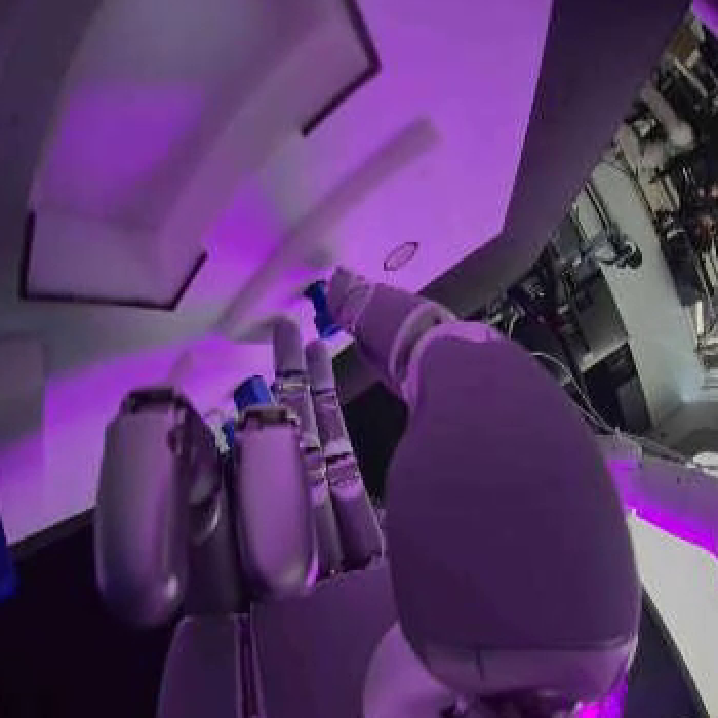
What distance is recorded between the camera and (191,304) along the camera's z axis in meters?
0.098

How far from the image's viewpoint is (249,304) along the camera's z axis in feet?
0.392

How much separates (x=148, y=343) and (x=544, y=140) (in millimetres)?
215

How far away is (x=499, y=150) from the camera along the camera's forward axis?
11.7 cm

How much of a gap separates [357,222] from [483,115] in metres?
0.063

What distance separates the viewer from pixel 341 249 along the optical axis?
0.120m

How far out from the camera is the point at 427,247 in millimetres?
173

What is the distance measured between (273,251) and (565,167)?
0.722 feet

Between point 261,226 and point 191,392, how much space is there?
0.345 ft

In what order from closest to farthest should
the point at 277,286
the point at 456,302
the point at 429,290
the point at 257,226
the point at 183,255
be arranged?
the point at 183,255 < the point at 257,226 < the point at 277,286 < the point at 429,290 < the point at 456,302

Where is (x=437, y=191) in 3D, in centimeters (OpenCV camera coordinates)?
(3.7, -6.7, 12.5)

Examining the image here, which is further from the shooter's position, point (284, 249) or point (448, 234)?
point (448, 234)

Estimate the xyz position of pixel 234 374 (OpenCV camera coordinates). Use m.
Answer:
(-0.078, 0.006, 0.167)

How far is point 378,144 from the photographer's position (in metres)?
0.084

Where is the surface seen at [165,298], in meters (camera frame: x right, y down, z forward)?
(-0.049, -0.013, 0.062)

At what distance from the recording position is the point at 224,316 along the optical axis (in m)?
0.118

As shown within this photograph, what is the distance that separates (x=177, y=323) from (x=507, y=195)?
204mm

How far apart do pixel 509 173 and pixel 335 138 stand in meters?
0.125

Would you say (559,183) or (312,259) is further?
(559,183)

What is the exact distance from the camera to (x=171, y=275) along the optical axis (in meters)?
0.059

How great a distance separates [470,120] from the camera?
0.091m

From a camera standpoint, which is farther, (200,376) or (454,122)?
(200,376)

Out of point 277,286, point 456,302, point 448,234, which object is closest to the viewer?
point 277,286
